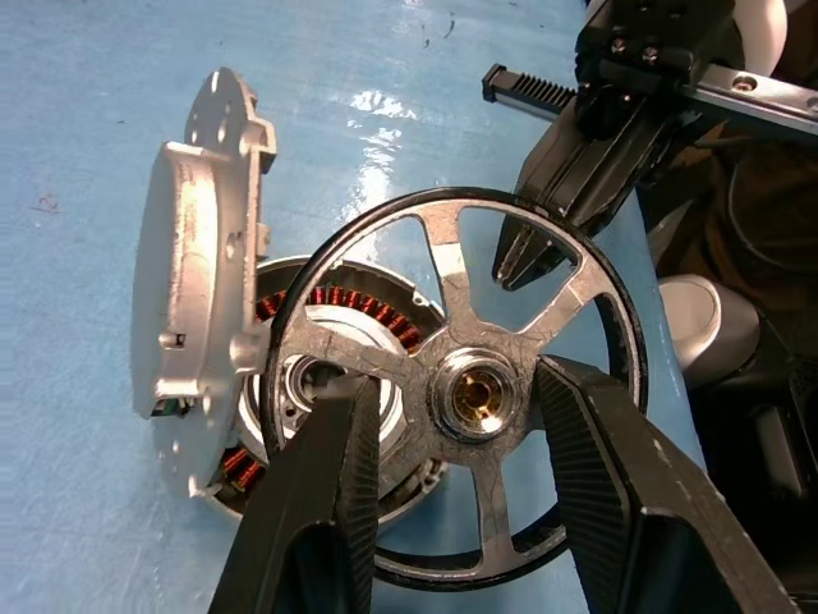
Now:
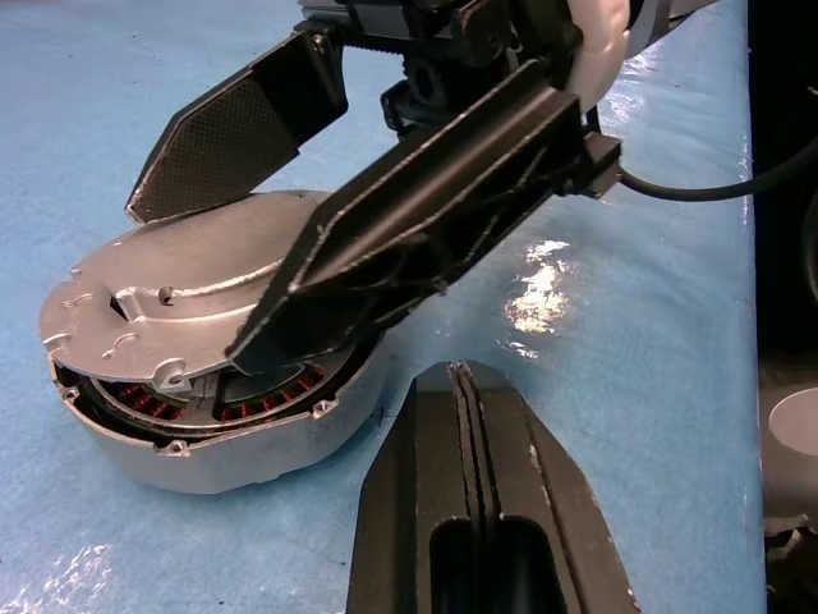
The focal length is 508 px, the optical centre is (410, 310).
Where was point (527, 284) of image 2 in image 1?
hidden
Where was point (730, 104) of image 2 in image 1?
hidden
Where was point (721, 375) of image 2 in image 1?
[657, 321]
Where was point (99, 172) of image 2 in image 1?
[19, 224]
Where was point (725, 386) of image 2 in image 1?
[662, 330]
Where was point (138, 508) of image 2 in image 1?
hidden
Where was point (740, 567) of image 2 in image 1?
[698, 462]
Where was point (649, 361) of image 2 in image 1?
hidden
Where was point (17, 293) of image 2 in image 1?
[20, 403]
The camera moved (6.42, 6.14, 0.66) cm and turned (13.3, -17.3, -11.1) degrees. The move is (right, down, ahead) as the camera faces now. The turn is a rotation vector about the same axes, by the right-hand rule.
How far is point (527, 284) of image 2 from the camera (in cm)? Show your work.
Same point in image 1: hidden, so can't triangulate
Depth ≈ 20.6 cm
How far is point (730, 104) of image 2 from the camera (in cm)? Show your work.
Same point in image 1: hidden, so can't triangulate
Depth ≈ 31.5 cm
